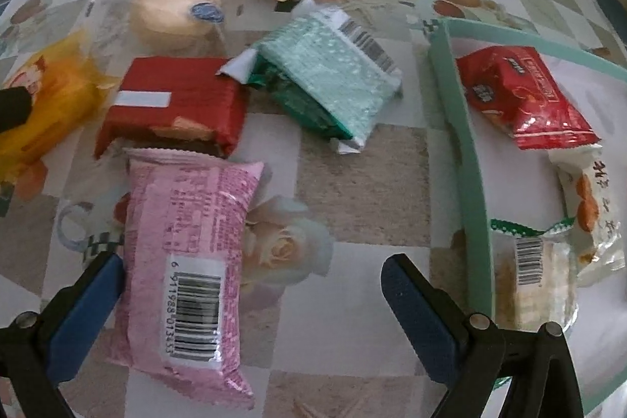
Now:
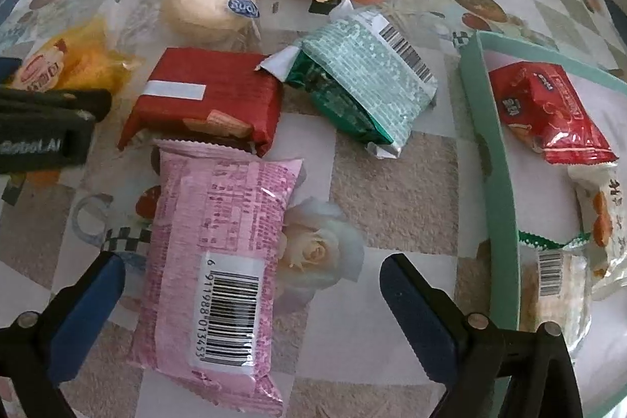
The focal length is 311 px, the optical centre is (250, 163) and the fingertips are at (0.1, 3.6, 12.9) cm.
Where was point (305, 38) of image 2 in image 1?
[262, 40]
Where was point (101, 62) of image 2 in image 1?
[77, 76]
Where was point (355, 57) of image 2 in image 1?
[313, 55]
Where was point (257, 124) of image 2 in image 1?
[219, 127]
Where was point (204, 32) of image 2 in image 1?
[171, 39]
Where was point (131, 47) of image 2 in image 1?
[104, 58]
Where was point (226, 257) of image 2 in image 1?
[189, 259]
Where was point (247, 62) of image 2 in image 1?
[210, 67]
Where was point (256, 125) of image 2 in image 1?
[219, 129]
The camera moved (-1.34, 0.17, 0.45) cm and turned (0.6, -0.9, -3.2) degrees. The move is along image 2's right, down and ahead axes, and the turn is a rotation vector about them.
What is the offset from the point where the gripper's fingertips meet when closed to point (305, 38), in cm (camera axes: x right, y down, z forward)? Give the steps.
Match in image 1: (262, 40)
Lens distortion: too large to triangulate
Depth ≈ 12.6 cm
Right of the camera ≈ 2.4 cm
Down from the camera ≈ -5.4 cm
From the fingertips = (right, down, depth) - fingertips = (2.4, -5.4, 12.6) - (0.1, 3.6, 12.9) = (2.3, -9.0, -0.3) cm
If I closed now, would that point be between the fingertips? no
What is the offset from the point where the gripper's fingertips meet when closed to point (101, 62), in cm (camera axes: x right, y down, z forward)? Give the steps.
Match in image 1: (77, 76)
Lens distortion: too large to triangulate
Depth ≈ 14.7 cm
Right of the camera ≈ -8.0 cm
Down from the camera ≈ -5.4 cm
From the fingertips = (right, down, depth) - fingertips = (-8.0, -5.4, 14.7) - (0.1, 3.6, 12.9) = (-8.1, -9.0, 1.8) cm
If I closed now, would that point be between the fingertips? no
